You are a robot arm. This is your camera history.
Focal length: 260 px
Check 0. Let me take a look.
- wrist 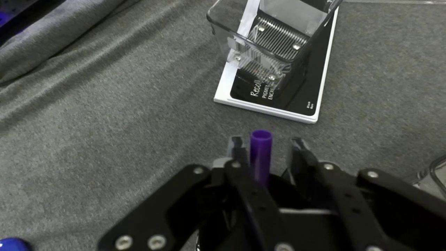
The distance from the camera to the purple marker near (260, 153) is 16 cm.
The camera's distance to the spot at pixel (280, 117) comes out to 31 cm.
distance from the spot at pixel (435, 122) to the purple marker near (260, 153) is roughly 26 cm
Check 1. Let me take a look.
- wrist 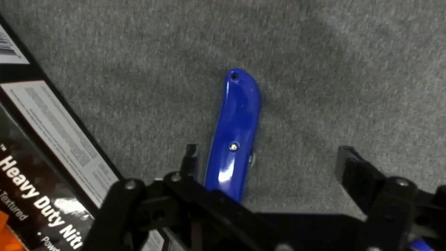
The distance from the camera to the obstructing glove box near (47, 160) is 15 cm.
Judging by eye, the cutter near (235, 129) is 19 cm from the camera.
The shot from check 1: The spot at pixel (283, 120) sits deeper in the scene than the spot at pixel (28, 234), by 6 cm.
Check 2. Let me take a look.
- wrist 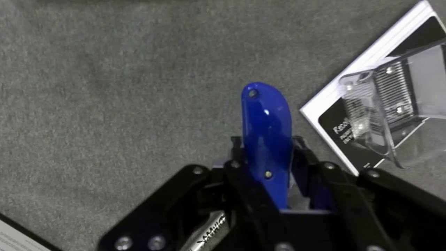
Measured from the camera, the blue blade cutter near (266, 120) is 14 cm away.
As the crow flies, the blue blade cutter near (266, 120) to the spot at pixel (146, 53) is 21 cm.
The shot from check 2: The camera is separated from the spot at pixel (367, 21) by 32 cm.
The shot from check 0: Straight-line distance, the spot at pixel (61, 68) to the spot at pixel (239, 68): 25 cm.
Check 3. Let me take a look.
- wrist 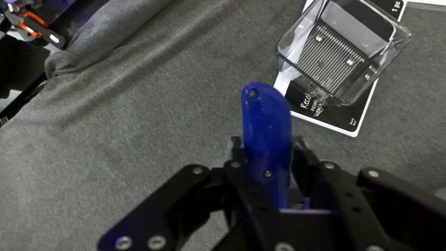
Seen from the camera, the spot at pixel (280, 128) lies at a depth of 15 cm.
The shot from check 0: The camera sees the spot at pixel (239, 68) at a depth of 31 cm.
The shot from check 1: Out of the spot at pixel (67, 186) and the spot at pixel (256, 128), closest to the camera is the spot at pixel (67, 186).
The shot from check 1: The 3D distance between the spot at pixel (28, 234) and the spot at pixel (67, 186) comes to 4 cm.
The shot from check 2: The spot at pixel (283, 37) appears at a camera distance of 31 cm.
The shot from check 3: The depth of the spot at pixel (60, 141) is 40 cm.
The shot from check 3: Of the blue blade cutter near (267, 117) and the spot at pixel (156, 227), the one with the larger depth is the blue blade cutter near (267, 117).
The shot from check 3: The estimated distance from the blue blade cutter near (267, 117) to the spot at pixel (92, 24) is 35 cm.
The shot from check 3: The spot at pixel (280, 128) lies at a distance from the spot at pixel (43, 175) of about 41 cm.
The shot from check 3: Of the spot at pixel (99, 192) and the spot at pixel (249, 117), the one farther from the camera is the spot at pixel (99, 192).
